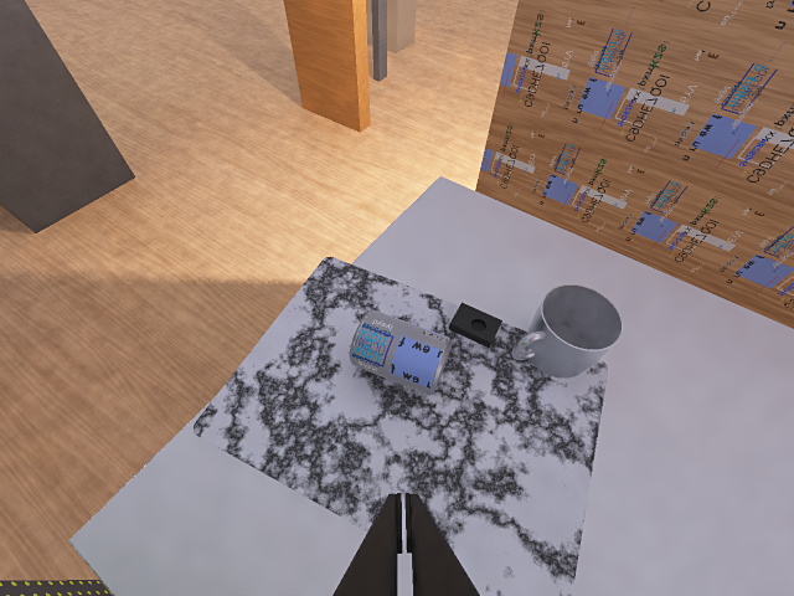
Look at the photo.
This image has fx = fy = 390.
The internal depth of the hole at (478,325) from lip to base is 0.8 cm.
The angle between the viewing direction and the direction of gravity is 36 deg.
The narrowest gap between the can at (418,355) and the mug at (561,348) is 7.4 cm.
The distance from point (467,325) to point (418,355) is 11.9 cm.
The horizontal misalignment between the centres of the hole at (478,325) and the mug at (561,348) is 11.0 cm.
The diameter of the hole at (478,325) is 2.1 cm.
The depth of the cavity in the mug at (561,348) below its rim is 8.1 cm.
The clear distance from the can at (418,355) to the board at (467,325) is 4.3 cm.
